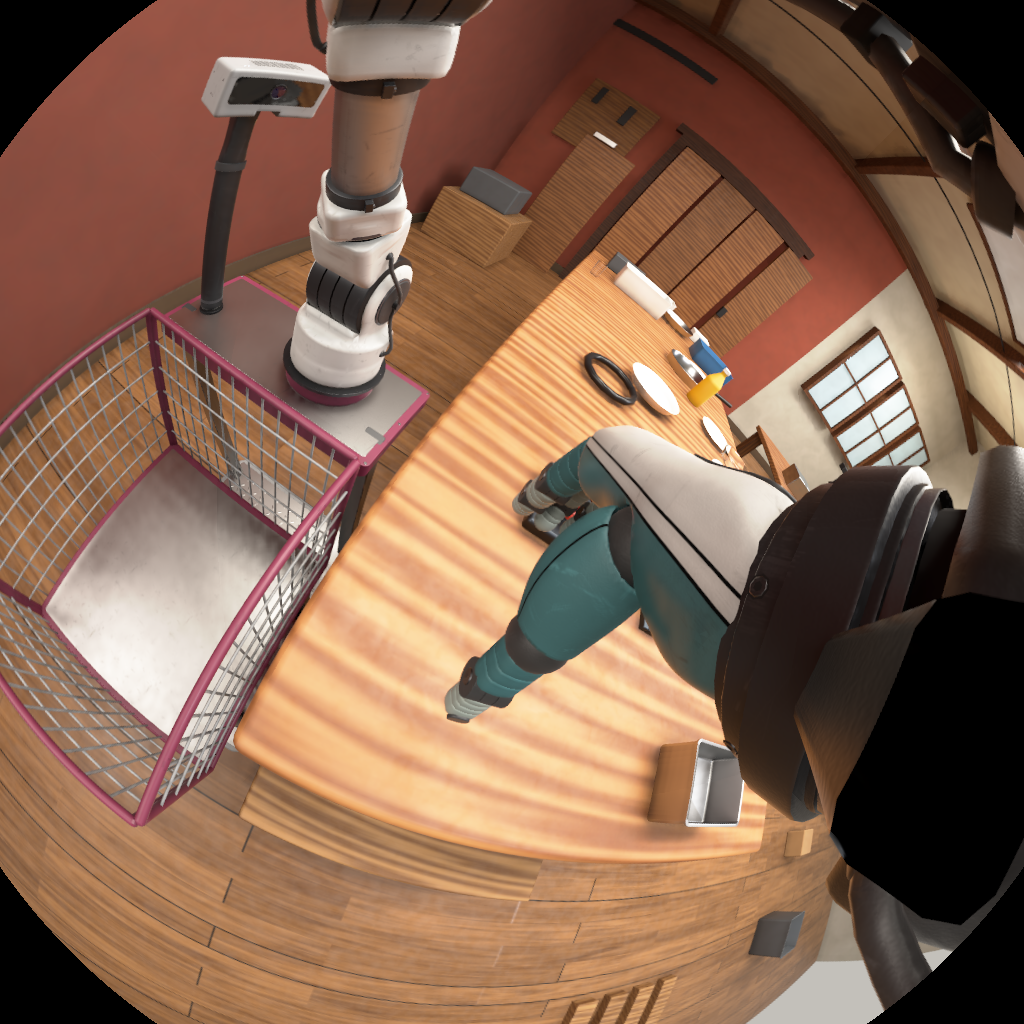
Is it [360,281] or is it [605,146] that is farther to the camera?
[605,146]

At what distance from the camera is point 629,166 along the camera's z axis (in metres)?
2.709

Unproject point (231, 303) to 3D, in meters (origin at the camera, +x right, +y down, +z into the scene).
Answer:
(-0.527, -0.392, 0.489)

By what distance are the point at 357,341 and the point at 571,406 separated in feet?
1.750

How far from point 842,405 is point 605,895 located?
629.7 centimetres

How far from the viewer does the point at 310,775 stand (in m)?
0.274

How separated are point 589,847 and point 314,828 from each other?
2.045 ft

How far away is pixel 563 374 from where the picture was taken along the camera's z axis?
90.7cm

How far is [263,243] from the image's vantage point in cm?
152.6

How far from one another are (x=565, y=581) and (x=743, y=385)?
586.8 centimetres

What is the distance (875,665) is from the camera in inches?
0.48

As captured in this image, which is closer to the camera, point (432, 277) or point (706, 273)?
point (432, 277)

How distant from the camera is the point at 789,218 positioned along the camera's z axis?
2663 millimetres

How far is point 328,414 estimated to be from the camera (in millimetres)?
512

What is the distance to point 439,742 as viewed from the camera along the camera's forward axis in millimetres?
364

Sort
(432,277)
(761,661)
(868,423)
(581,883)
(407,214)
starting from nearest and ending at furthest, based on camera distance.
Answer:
(761,661), (407,214), (581,883), (432,277), (868,423)

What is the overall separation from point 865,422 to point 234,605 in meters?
7.054

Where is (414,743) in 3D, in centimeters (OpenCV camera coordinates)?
(-10.7, 25.4, 34.9)

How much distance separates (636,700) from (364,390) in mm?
654

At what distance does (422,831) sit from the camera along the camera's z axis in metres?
0.299

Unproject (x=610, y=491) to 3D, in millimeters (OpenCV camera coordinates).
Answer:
(28, -6, 103)

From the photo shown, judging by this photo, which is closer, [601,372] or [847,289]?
[601,372]

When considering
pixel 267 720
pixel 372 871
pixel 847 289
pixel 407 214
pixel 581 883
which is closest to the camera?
pixel 267 720
